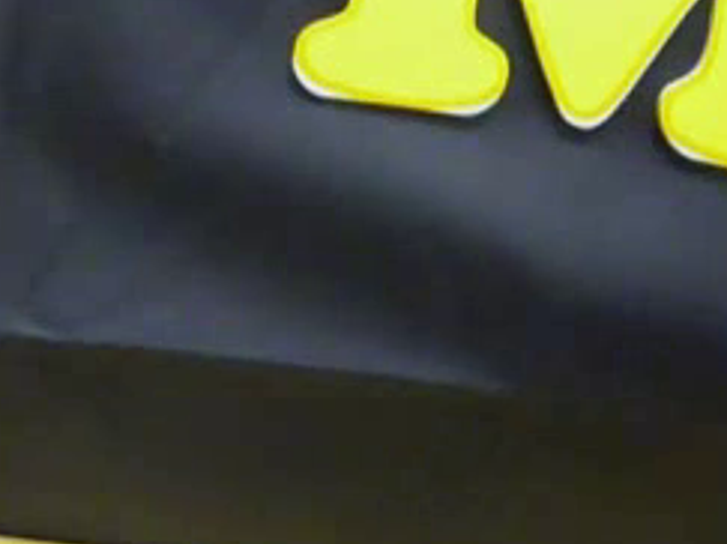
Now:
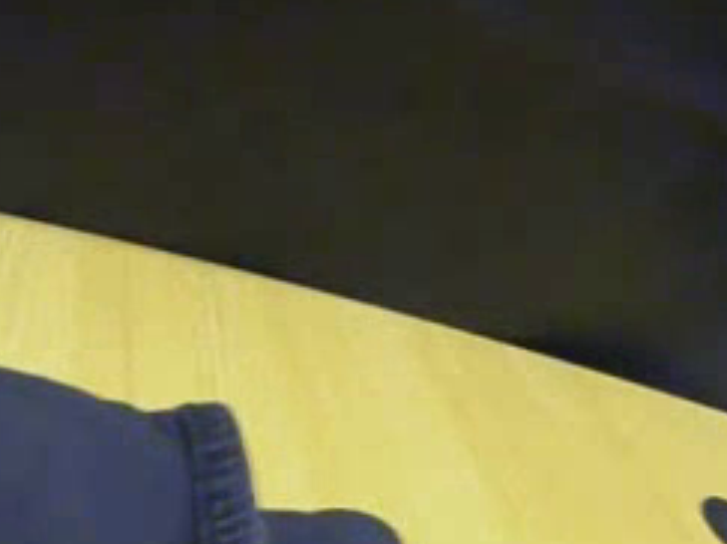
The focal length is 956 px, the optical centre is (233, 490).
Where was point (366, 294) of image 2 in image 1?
out of view
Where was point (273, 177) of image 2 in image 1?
out of view
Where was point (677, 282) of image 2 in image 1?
out of view
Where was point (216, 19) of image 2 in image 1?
[587, 463]
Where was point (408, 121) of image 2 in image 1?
[707, 499]
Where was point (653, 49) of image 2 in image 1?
out of view
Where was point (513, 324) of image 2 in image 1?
out of view
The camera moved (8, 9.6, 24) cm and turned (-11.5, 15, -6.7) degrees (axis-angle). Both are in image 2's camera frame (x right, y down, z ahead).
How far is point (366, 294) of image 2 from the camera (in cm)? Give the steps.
Match in image 1: out of view, so can't triangulate
Depth: about 46.1 cm
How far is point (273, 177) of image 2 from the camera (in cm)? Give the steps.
Match in image 1: out of view, so can't triangulate
Depth: about 40.0 cm
